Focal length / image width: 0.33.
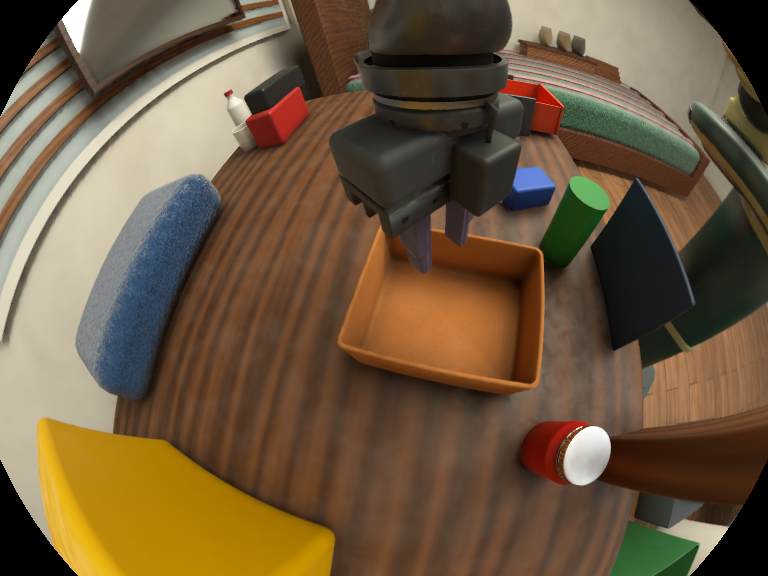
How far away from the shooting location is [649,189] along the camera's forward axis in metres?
1.28

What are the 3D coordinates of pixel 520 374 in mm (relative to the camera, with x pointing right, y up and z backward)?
(149, -94, -238)

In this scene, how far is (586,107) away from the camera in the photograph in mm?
1032

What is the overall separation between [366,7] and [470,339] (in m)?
3.12

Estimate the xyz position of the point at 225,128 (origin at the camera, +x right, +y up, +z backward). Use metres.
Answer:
(-0.909, 0.915, -1.050)

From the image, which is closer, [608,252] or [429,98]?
[429,98]

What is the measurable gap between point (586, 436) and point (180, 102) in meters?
1.64

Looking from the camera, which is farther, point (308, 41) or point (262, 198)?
point (308, 41)

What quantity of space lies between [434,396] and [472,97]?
0.28 meters

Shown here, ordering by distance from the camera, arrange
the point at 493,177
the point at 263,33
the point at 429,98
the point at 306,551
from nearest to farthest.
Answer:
the point at 429,98 < the point at 493,177 < the point at 306,551 < the point at 263,33

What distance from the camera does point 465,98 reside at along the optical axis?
78 millimetres

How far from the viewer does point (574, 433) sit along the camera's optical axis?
0.15 m

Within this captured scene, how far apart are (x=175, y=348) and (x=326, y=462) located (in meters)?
0.36

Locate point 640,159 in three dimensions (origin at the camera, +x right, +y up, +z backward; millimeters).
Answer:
(2118, 1061, -1111)

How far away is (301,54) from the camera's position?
1.50 meters

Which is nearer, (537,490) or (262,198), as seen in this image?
(537,490)

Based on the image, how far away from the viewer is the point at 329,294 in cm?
36.2

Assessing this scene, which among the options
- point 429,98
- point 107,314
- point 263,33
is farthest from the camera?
point 263,33

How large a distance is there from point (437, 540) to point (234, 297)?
1.559 feet

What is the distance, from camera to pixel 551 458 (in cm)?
15.6

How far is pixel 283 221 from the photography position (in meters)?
0.46

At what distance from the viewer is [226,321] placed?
1.219 feet

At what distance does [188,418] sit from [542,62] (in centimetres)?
339.1
